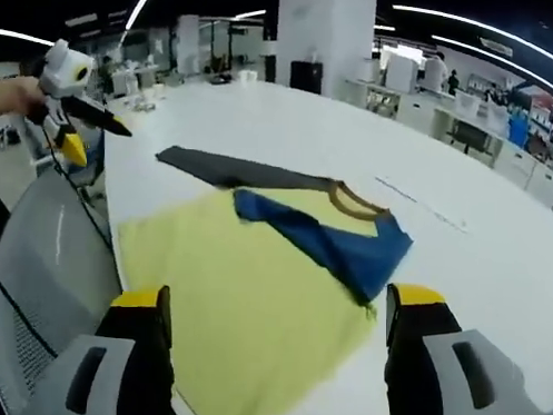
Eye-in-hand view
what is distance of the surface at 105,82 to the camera It's 408.3 centimetres away.
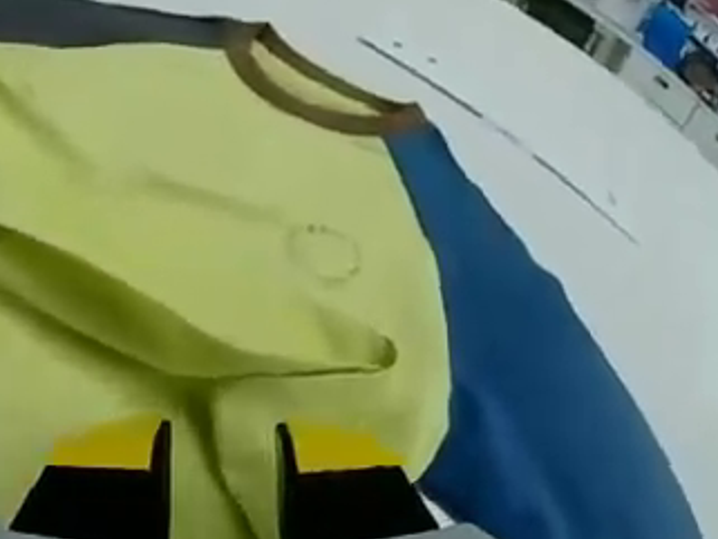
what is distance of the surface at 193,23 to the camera It's 28.7 centimetres away.
